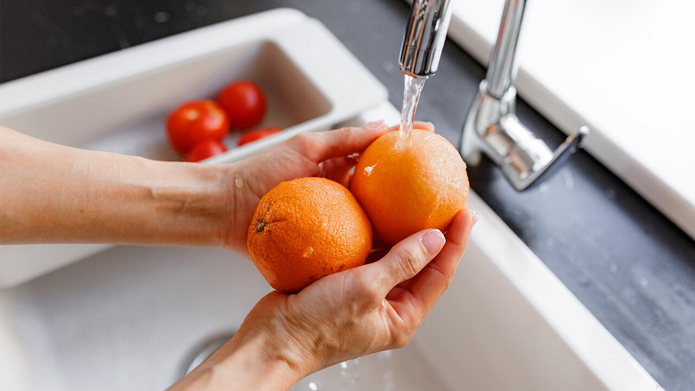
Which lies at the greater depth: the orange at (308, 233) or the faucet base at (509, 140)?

faucet base

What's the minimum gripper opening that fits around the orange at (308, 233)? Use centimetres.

7.4

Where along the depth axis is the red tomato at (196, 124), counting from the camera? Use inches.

25.0

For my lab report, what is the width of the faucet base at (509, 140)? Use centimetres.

5.9

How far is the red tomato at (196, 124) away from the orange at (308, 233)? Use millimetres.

253

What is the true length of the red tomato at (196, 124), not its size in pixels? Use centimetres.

5.7

